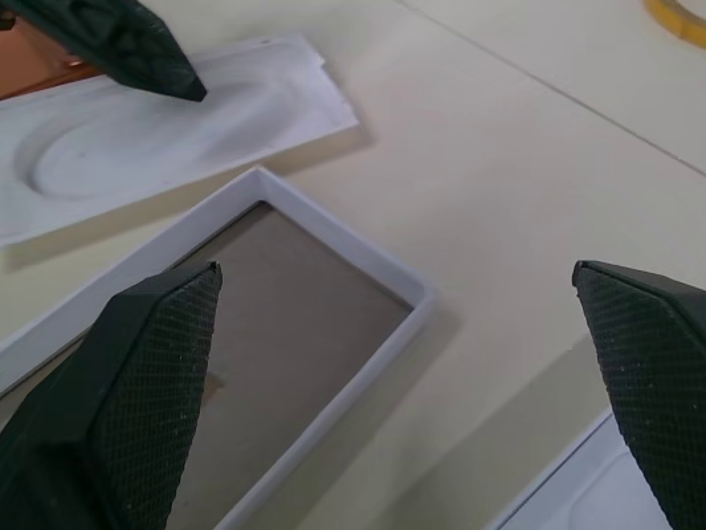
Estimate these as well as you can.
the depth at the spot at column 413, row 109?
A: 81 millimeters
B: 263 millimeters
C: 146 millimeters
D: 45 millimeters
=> B: 263 millimeters
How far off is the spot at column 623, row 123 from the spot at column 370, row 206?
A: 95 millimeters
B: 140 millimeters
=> B: 140 millimeters
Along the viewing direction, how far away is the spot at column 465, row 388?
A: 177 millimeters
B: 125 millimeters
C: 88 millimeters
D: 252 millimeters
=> A: 177 millimeters
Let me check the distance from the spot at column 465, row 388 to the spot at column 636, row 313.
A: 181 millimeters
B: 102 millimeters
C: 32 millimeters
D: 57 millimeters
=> B: 102 millimeters
